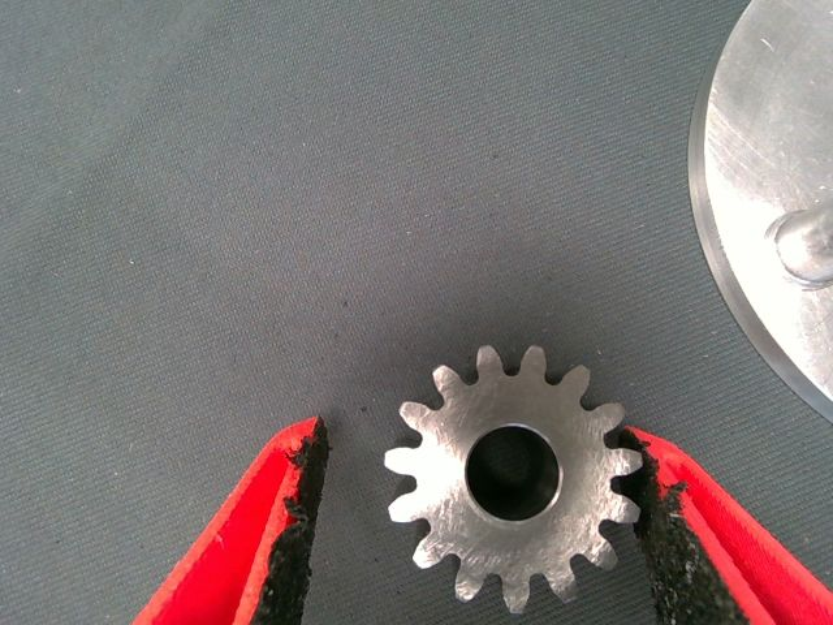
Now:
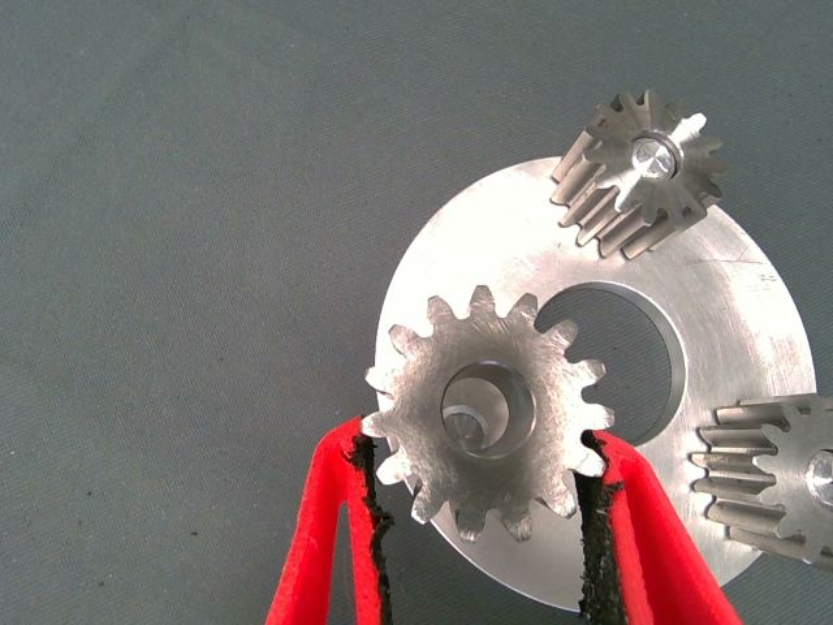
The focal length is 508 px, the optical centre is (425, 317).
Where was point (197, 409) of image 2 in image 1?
[465, 214]
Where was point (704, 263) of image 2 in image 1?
out of view
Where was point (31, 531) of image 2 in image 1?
[283, 343]
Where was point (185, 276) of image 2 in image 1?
[443, 62]
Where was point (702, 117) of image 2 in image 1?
out of view
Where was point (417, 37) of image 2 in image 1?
out of view
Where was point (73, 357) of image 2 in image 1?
[318, 150]
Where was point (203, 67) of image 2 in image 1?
out of view
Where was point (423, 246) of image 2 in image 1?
[752, 18]
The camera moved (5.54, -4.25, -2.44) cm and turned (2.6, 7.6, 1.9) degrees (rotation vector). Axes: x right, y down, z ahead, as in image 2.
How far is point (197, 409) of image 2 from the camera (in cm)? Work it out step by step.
Match in image 1: (465, 214)
Lens distortion: small
With the camera's turn undone = (465, 214) rotated by (-2.6, -7.6, -1.9) degrees = (394, 238)
Disparity in x = 394 - 197 = 197 px
Pixels from centre = 394 - 425 = -31 px
Depth = (focal length * move right - pixels from centre * move ahead) / disparity = (508 * 5.54 - (-31) * (-2.44)) / 197 = (2814.32 - 75.64) / 197 = 2738.68 / 197 = 13.9 cm
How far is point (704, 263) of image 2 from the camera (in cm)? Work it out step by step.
Match in image 1: out of view, so can't triangulate
Depth: about 15.8 cm
